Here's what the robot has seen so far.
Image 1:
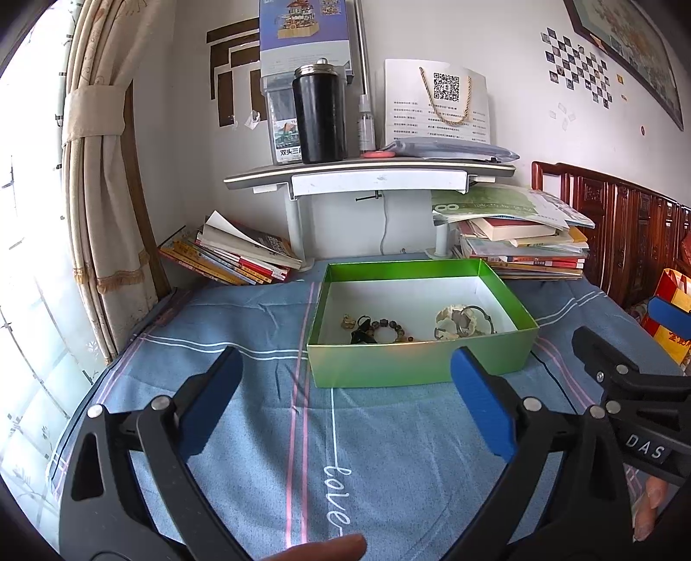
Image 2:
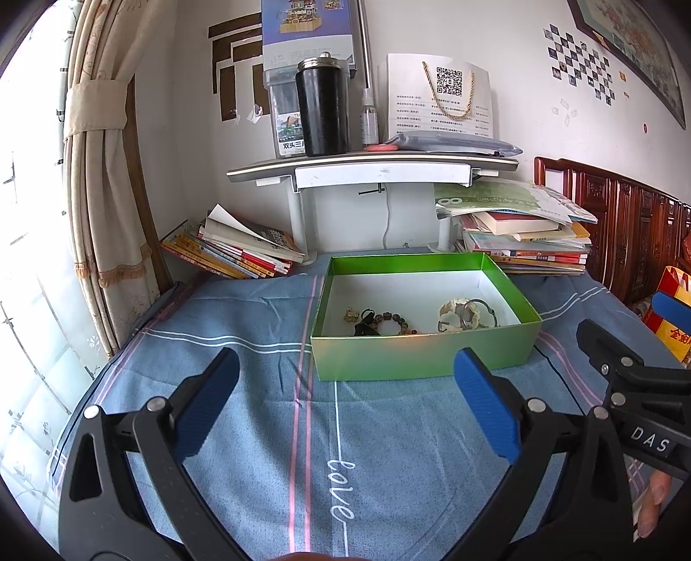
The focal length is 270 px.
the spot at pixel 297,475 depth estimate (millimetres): 193
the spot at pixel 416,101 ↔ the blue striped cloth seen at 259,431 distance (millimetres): 581
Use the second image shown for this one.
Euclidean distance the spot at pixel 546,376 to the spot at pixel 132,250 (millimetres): 681
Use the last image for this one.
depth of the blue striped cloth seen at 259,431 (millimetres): 237
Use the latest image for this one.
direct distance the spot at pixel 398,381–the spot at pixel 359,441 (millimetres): 92
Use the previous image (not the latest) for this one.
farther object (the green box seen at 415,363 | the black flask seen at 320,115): black flask
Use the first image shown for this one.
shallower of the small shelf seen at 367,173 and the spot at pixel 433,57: small shelf seen at 367,173
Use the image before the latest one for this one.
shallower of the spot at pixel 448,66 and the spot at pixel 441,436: spot at pixel 441,436
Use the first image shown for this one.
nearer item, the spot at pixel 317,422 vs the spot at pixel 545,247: spot at pixel 317,422
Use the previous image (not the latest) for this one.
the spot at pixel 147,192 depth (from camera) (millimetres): 443
